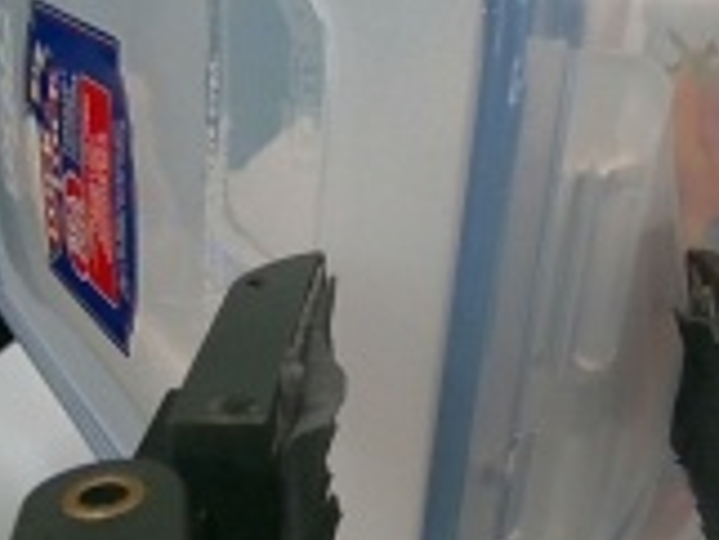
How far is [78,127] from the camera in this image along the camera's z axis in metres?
0.207

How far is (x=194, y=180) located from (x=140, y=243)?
0.094 ft

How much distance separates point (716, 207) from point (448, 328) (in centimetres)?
3.6

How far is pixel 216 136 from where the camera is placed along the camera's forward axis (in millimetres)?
156

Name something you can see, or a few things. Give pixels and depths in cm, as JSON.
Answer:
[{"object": "container", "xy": [372, 78], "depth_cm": 9.9}]

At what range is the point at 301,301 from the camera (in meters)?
0.090

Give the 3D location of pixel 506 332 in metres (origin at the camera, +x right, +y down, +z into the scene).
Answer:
(0.014, 0.006, 0.090)

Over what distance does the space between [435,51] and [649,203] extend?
0.025 m

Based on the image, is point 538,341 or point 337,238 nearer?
point 538,341

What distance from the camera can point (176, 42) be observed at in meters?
0.165

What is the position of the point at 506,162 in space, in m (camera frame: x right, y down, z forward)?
(0.013, -0.009, 0.083)

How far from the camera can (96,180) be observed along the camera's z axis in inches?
8.06

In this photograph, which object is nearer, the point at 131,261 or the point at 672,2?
the point at 672,2

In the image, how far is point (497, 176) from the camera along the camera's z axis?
0.275 ft

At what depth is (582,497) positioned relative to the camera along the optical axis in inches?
4.04

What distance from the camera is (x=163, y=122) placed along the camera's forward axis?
0.174m

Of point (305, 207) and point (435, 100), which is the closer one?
point (435, 100)

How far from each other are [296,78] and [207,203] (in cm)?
5.0
